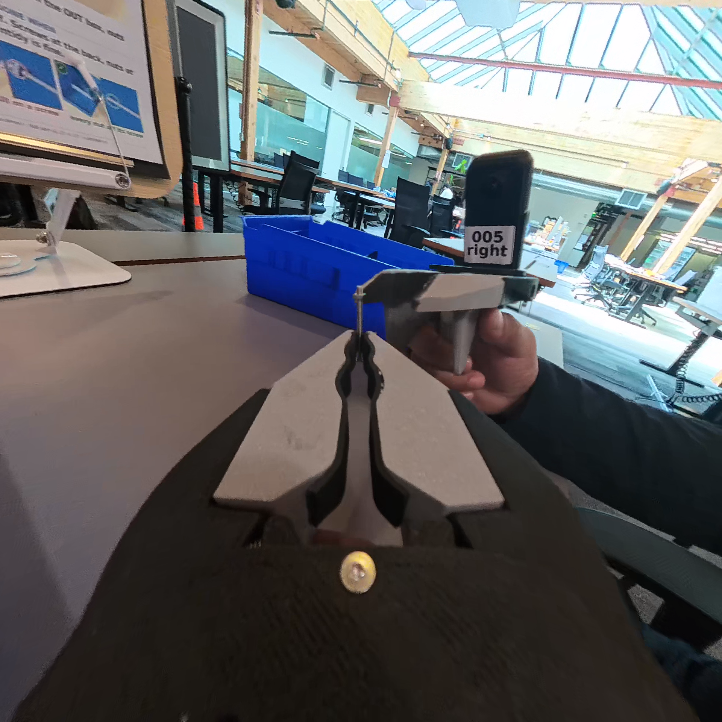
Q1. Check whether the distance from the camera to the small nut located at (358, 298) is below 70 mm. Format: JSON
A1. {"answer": false}

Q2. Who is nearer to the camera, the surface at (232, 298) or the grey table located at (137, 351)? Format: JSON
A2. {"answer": "grey table located at (137, 351)"}

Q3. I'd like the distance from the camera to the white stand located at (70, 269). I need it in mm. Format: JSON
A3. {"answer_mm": 364}

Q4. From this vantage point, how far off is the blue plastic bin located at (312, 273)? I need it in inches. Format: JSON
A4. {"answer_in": 15.6}

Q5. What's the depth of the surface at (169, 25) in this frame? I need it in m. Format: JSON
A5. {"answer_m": 0.627}

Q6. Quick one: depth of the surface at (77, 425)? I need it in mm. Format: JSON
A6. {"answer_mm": 196}

